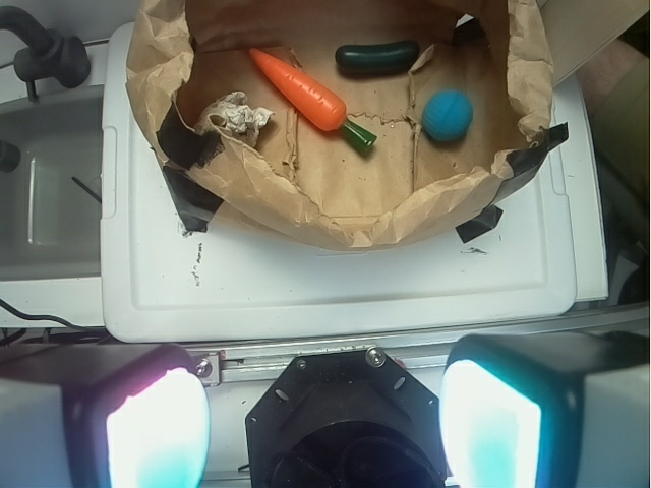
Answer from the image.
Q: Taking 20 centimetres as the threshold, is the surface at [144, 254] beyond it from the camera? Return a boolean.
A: True
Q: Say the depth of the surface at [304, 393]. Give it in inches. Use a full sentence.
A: In this image, the depth of the surface at [304, 393] is roughly 10.4 inches.
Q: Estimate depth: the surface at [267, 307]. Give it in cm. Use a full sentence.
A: Seen from the camera, the surface at [267, 307] lies at a depth of 28.9 centimetres.
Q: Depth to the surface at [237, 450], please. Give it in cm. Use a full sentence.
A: The distance between the lens and the surface at [237, 450] is 28.5 centimetres.
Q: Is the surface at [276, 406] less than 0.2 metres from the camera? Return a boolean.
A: False
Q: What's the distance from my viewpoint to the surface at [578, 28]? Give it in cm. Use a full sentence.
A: The camera sees the surface at [578, 28] at a depth of 23.6 centimetres.
